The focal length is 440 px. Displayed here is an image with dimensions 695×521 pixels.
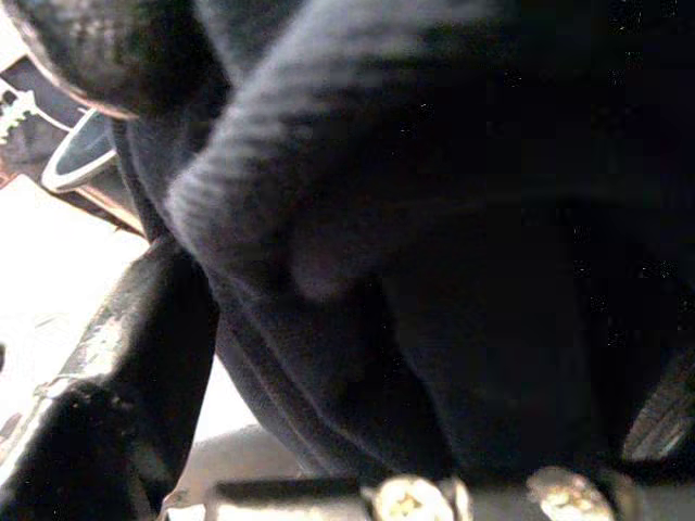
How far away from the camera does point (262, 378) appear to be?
8.4 cm

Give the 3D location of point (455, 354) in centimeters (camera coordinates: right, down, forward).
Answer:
(1.5, 1.4, 6.1)

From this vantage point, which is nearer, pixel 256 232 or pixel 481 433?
pixel 256 232

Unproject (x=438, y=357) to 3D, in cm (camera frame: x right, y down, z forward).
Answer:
(1.3, 1.4, 6.1)

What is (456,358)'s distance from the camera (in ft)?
0.201

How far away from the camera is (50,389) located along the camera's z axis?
2.05 inches

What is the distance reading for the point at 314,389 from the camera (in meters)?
0.073

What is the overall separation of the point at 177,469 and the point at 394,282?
1.68 inches

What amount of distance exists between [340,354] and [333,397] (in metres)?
0.010

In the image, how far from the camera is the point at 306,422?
88 mm

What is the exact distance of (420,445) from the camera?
0.261 feet

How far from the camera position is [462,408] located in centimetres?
7.2

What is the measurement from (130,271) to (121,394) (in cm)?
2.2

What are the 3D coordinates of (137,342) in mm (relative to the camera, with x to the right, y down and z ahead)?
(-28, 12, 59)

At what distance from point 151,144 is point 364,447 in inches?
2.57

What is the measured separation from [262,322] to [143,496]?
0.027 meters

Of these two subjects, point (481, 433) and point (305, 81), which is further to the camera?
point (481, 433)

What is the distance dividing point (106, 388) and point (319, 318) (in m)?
0.029

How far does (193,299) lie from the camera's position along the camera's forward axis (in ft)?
0.241

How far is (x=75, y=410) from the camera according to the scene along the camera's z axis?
0.052 meters
